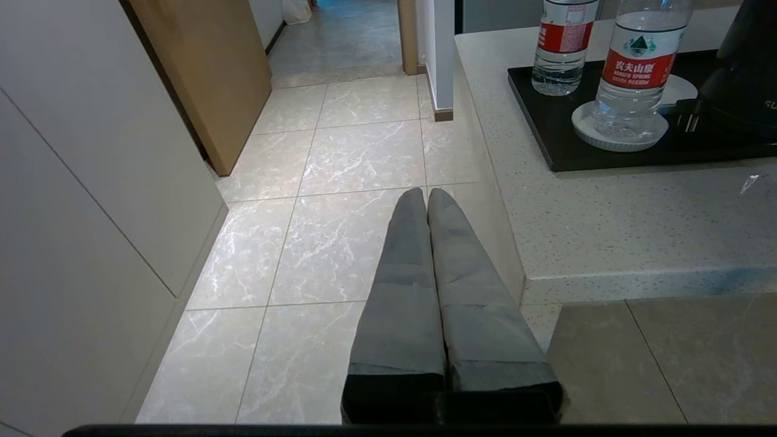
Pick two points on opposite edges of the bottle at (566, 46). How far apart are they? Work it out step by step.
Actual size ≈ 6.1 cm
Endpoints: (538, 42), (586, 49)
Size in pixels = √((586 − 538)² + (49 − 42)²) = 49 px
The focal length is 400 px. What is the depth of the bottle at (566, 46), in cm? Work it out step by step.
Distance = focal length × actual size / size in pixels = 400 × 6.1 / 49 = 49.8 cm
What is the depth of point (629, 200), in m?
0.401
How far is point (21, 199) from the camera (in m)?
0.866
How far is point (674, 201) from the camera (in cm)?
39.4
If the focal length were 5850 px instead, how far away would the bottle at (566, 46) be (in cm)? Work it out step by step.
Distance = focal length × actual size / size in pixels = 5850 × 6.1 / 49 = 728.3 cm
